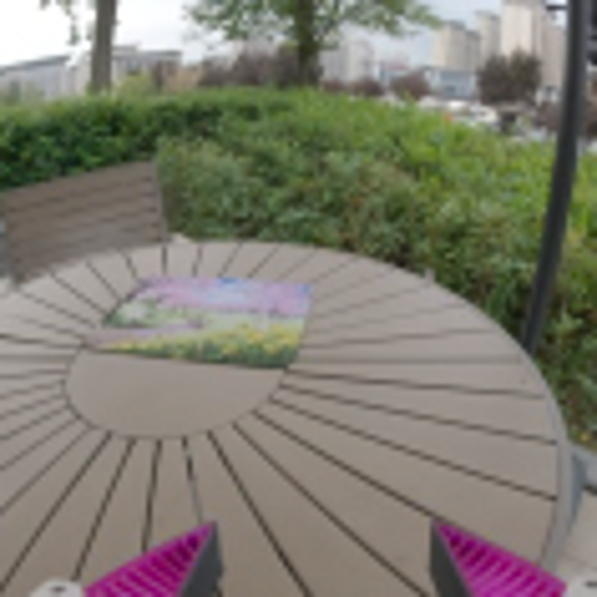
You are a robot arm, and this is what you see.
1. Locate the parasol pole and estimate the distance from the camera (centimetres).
(569, 164), 79 cm
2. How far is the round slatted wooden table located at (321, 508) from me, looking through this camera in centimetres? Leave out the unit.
30
